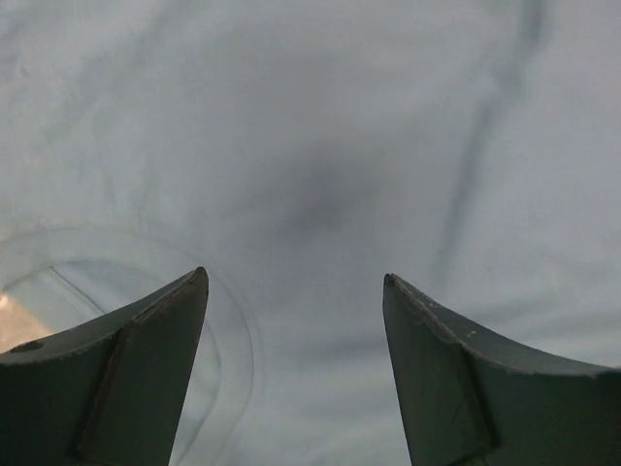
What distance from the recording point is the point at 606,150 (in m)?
0.306

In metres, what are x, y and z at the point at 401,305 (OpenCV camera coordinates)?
(0.030, 0.022, 0.122)

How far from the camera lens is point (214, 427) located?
265 mm

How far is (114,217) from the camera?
0.231 metres

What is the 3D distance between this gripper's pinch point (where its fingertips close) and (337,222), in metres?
0.120

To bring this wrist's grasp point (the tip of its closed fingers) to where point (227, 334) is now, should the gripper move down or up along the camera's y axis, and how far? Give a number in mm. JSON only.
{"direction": "down", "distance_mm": 49}

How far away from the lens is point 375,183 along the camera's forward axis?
26.6 cm

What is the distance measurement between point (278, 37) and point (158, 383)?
8.44 inches

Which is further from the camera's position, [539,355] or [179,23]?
[179,23]

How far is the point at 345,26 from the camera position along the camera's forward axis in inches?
9.68

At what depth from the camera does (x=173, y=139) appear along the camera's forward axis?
23.3cm

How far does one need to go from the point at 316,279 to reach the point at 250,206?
6.8cm

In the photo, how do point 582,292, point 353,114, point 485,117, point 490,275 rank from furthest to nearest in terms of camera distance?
point 582,292 → point 490,275 → point 485,117 → point 353,114

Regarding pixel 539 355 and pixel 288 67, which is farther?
pixel 288 67

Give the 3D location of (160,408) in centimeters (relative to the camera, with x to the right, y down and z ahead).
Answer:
(-4.1, 4.8, 10.5)

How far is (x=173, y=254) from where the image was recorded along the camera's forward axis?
0.242 m

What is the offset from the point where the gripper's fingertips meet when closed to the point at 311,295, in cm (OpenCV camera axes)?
(0.8, 2.4, 11.8)

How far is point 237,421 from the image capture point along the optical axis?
268mm

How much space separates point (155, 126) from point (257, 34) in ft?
0.279

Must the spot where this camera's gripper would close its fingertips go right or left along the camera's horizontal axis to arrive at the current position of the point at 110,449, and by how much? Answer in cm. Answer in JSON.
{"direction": "left", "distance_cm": 3.7}

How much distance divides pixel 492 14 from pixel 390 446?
333 millimetres

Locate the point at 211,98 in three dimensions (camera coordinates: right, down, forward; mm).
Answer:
(-61, -85, 234)

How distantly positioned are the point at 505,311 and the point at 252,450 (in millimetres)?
224

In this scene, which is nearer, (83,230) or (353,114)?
(83,230)

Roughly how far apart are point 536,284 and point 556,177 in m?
0.088

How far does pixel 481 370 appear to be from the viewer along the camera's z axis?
0.065 meters

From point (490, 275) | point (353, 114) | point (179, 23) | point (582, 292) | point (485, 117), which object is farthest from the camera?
point (582, 292)
